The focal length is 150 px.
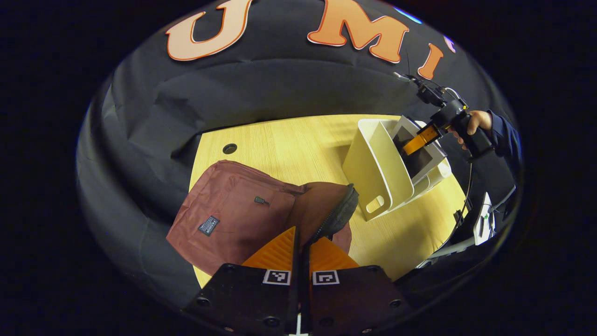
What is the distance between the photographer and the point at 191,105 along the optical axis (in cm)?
40.7

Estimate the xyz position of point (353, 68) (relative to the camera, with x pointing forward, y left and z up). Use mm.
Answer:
(388, -201, 415)

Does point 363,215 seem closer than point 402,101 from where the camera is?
Yes

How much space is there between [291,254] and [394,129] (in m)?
0.456

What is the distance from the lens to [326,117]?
67.4 cm

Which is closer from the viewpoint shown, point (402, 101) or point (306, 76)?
point (306, 76)

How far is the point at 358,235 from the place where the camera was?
0.359m

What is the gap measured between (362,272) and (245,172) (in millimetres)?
339

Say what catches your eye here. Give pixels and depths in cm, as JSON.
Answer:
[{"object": "schoolbag", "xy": [232, 220], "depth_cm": 29.2}, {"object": "bookshelf", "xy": [373, 172], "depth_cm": 33.1}, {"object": "book", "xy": [420, 163], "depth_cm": 28.9}, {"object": "worktop", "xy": [289, 144], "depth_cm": 55.3}]

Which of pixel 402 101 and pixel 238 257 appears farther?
pixel 402 101

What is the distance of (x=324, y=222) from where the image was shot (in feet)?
0.395

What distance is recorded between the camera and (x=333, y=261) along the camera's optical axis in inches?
3.27

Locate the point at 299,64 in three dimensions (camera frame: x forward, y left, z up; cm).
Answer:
(36.0, -0.4, 38.2)

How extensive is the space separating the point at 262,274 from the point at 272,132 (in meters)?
0.592

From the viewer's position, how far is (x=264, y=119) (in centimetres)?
59.1

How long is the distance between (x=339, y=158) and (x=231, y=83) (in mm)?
487

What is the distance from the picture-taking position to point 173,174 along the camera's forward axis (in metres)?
0.437

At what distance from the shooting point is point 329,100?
1.816 feet
